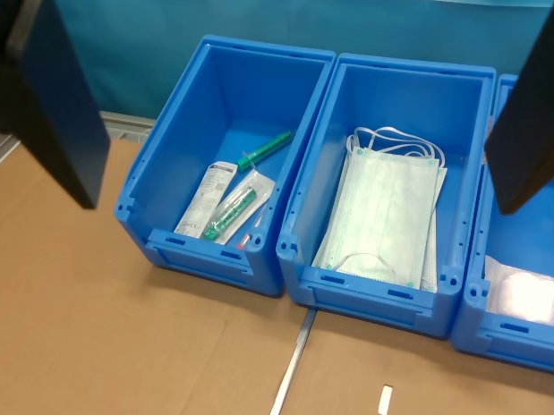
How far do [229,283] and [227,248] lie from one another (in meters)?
0.059

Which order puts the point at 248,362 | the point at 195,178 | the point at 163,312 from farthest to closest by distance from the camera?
the point at 195,178, the point at 163,312, the point at 248,362

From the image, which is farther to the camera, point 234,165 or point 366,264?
point 234,165

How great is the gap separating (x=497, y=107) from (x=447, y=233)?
13.3 cm

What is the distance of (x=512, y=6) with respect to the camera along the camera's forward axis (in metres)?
0.610

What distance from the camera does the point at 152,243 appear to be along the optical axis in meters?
0.543

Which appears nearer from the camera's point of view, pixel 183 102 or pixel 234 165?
pixel 183 102

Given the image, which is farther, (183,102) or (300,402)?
(183,102)

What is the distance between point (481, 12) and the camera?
0.624m

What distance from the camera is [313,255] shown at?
21.84 inches

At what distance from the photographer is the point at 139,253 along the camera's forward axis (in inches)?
24.14

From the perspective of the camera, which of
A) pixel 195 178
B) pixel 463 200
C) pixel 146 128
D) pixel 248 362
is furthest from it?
pixel 146 128

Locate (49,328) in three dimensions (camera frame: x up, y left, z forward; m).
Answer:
(-0.121, 0.226, 0.555)

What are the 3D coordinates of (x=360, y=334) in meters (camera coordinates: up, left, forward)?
(-0.119, -0.078, 0.520)

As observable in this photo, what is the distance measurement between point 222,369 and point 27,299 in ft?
0.756

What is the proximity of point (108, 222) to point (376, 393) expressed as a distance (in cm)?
36.1

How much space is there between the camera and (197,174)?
0.637 m

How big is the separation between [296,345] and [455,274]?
17.1 centimetres

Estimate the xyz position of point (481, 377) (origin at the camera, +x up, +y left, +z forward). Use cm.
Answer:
(-14.7, -17.6, 48.1)

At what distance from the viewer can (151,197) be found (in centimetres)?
55.0

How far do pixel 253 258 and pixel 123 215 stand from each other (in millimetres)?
129

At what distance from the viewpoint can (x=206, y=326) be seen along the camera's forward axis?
0.540m

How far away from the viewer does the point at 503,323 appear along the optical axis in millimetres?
448
